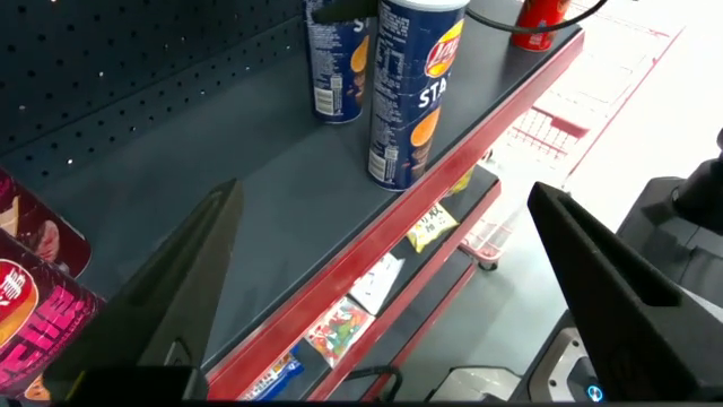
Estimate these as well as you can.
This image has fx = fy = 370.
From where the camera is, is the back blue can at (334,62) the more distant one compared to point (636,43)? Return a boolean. False
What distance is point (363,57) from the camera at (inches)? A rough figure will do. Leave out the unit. 17
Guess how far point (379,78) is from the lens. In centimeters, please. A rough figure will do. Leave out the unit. 33
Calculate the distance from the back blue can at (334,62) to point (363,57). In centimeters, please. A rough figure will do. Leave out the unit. 3
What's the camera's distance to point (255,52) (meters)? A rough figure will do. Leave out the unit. 0.51
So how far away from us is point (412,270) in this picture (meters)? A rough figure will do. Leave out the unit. 0.81
